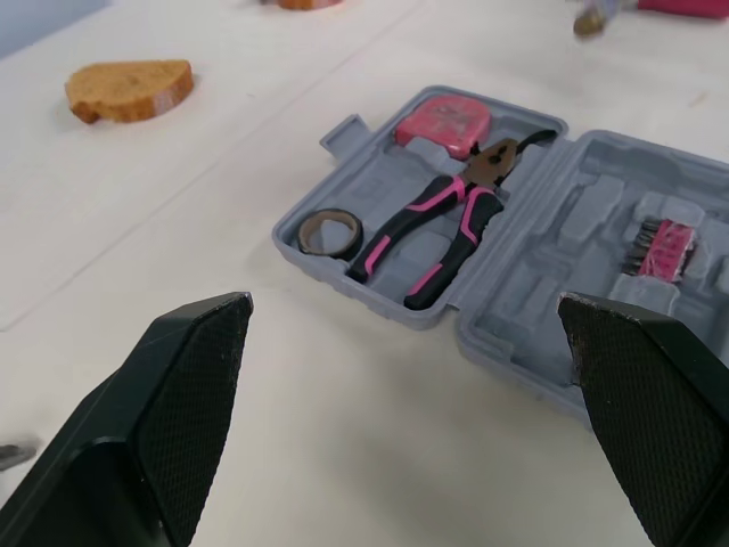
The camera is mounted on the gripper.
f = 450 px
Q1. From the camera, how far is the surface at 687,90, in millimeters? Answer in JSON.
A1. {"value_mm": 366}

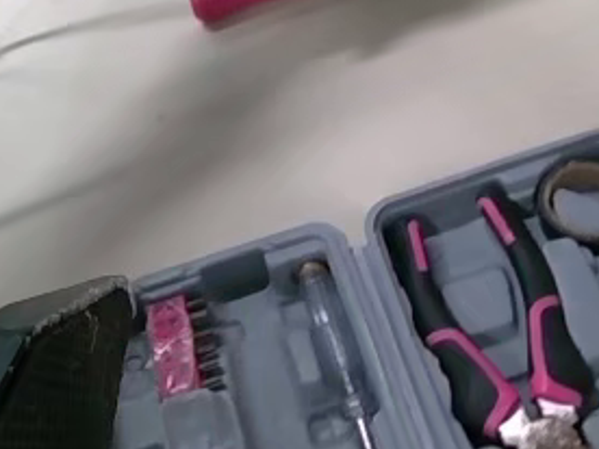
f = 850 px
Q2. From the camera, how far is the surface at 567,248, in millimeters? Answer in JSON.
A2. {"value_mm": 332}

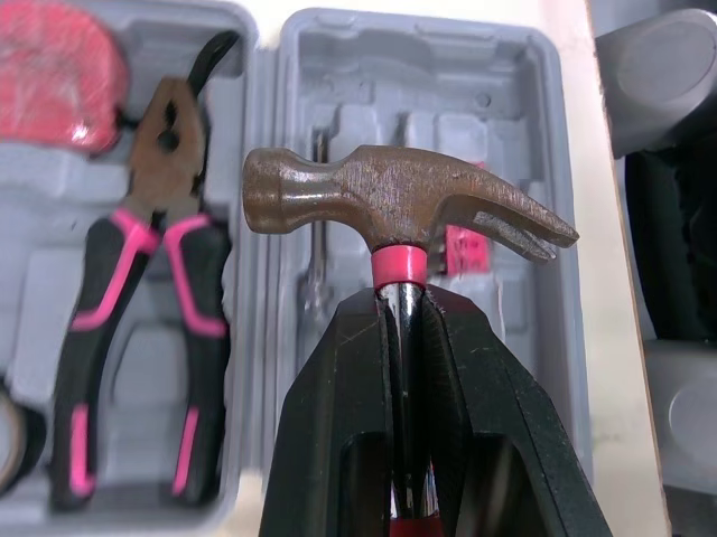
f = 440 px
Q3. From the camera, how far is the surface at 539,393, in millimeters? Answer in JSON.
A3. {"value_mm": 64}

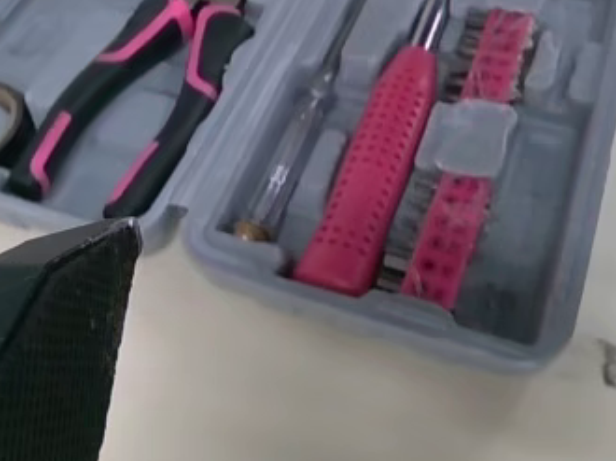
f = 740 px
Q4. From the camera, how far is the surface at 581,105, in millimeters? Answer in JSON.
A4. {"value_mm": 254}

